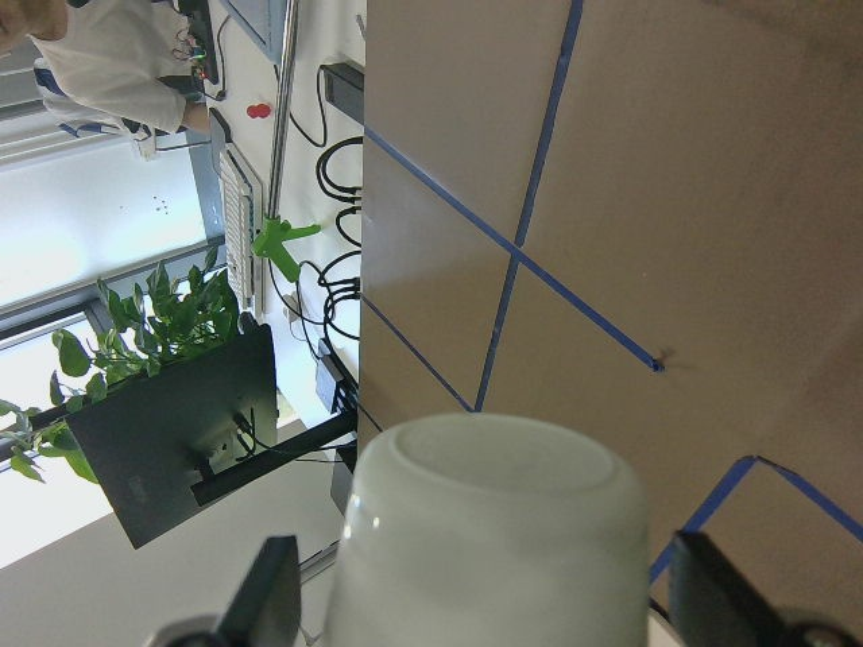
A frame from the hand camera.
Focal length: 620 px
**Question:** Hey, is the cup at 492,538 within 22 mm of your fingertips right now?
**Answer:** No

